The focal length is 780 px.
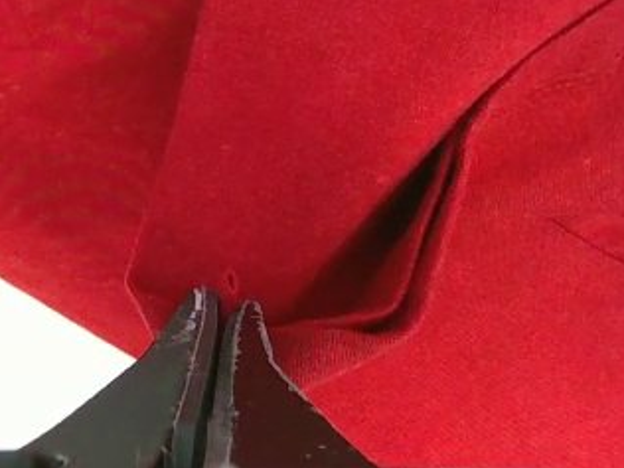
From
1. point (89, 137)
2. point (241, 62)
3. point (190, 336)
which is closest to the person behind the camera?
point (190, 336)

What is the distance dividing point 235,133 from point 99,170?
0.140ft

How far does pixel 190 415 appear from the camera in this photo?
8.7 cm

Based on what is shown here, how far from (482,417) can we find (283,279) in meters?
0.109

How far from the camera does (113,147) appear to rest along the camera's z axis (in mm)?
179

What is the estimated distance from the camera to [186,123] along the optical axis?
156mm

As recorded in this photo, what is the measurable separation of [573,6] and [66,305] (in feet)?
0.457

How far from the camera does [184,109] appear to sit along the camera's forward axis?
0.155 m

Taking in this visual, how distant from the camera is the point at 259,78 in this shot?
0.511ft

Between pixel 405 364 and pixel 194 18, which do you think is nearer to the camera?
pixel 194 18

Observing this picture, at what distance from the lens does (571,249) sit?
21.3 centimetres

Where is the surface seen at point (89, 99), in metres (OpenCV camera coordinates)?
(-0.051, -0.030, 0.173)

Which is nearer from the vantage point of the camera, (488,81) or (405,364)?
(488,81)

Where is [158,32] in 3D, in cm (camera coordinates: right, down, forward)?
(-3.4, -4.4, 16.7)

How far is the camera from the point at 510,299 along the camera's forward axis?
21.9cm

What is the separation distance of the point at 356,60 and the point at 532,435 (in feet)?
0.485

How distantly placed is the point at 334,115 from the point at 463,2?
0.033 metres

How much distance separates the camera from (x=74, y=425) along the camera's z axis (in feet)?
0.273

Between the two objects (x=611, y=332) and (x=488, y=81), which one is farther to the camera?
(x=611, y=332)

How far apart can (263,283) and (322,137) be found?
33mm

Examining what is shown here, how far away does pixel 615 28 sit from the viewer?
16.9 cm

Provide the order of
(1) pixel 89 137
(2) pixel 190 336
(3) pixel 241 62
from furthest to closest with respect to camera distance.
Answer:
(1) pixel 89 137 > (3) pixel 241 62 > (2) pixel 190 336

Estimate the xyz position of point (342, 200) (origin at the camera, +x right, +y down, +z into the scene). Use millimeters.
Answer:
(6, -7, 162)
